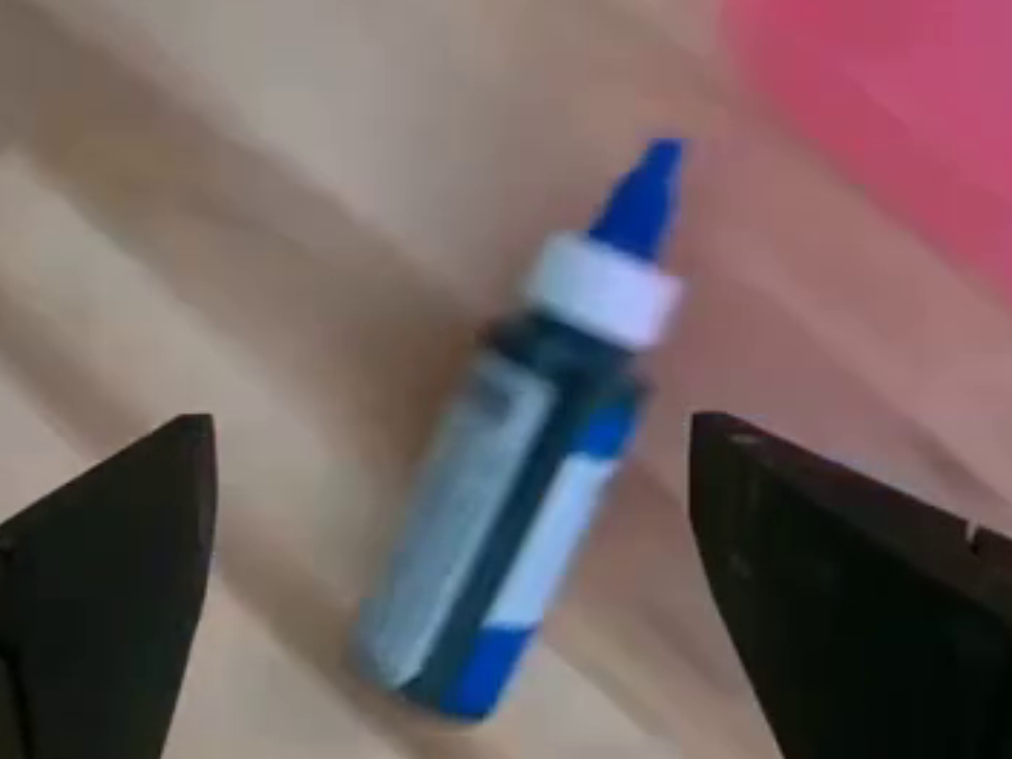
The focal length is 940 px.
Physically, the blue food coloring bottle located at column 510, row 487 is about 12.1 cm in length.
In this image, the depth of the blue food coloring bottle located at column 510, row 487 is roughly 17.5 cm.
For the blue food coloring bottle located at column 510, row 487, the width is 3.4 cm.
